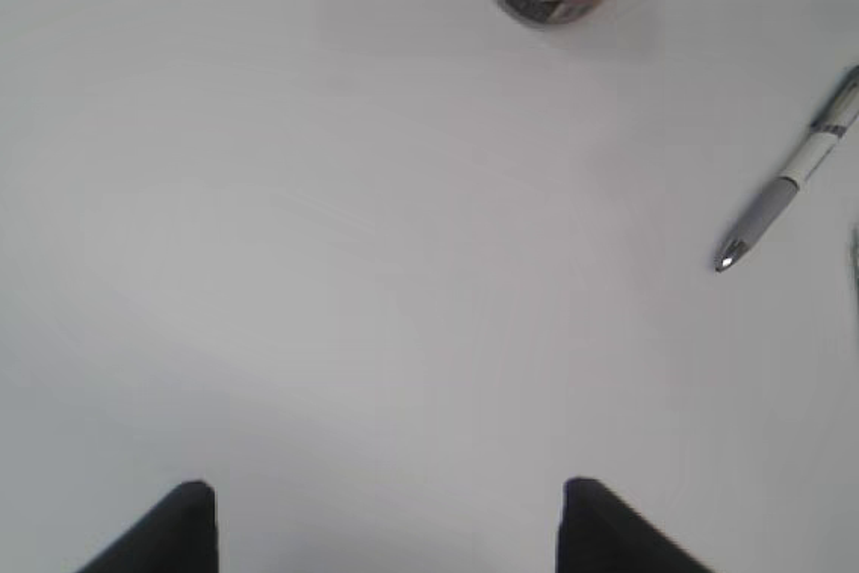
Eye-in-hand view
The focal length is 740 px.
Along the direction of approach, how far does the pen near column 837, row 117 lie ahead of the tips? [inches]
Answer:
10.2 in forward.
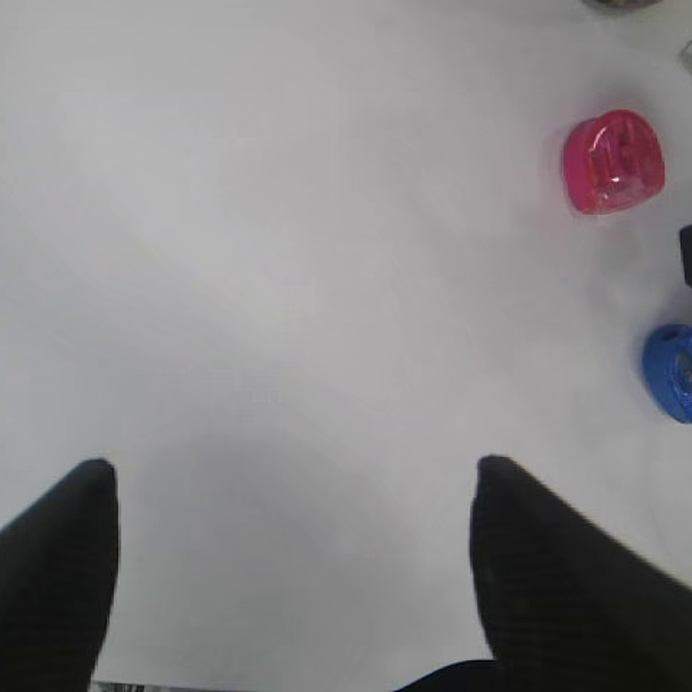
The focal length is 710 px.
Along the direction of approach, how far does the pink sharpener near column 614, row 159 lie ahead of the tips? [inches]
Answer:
8.0 in forward.
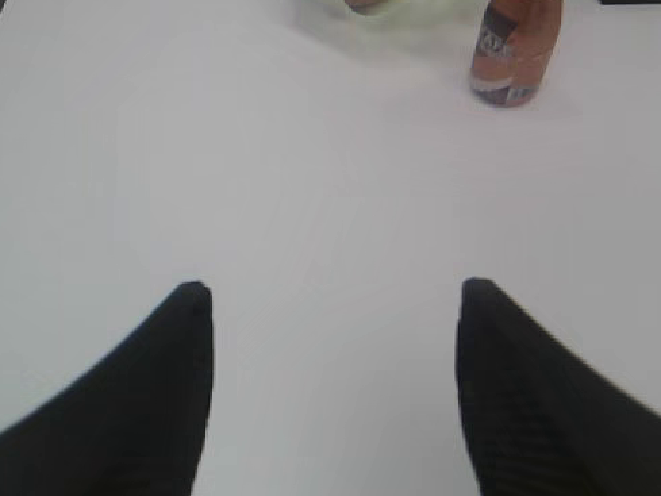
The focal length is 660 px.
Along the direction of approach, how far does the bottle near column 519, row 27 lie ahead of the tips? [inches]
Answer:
14.5 in forward.
